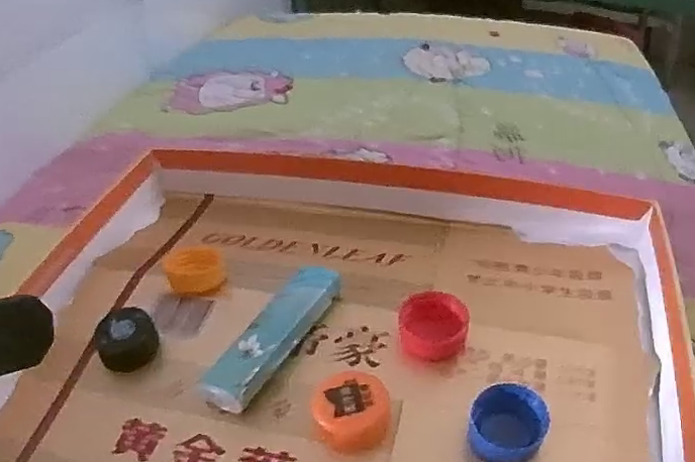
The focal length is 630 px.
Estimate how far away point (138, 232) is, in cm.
34.4
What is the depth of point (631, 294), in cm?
29.4
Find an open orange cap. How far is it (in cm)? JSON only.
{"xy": [193, 269], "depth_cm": 28.8}
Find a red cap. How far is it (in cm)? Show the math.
Position in the image: (433, 326)
Edge pixels: (397, 327), (469, 327)
Apparent size = 469 - 397 = 72 px
Actual size ~ 3.1 cm
Depth = focal length * actual size / apparent size = 630 * 3.1 / 72 = 27.1 cm
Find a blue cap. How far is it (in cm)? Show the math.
Position in the image: (508, 422)
Edge pixels: (469, 420), (548, 431)
Apparent size = sqrt((548 - 469)**2 + (431 - 420)**2) = 80 px
Actual size ~ 3.1 cm
Depth = focal length * actual size / apparent size = 630 * 3.1 / 80 = 24.4 cm
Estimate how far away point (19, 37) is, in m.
0.378
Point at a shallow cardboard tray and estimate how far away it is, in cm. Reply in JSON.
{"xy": [678, 340], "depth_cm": 23.9}
